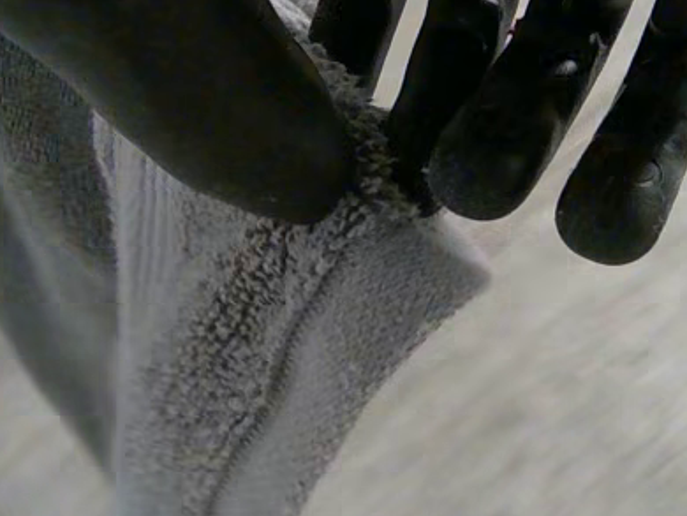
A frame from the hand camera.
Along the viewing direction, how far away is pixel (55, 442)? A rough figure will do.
0.61 meters
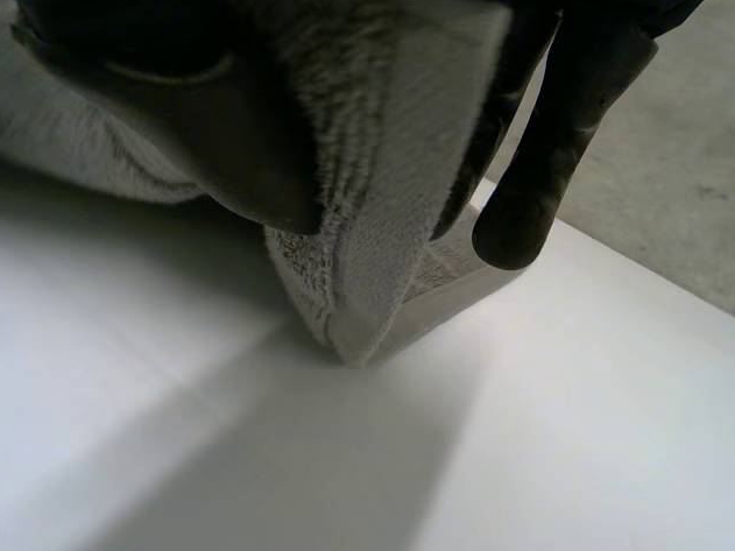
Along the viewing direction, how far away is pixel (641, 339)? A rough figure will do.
0.36 meters
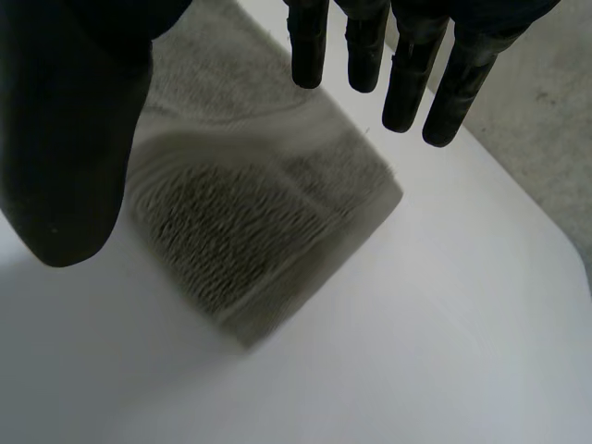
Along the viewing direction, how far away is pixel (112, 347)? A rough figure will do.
0.15 meters
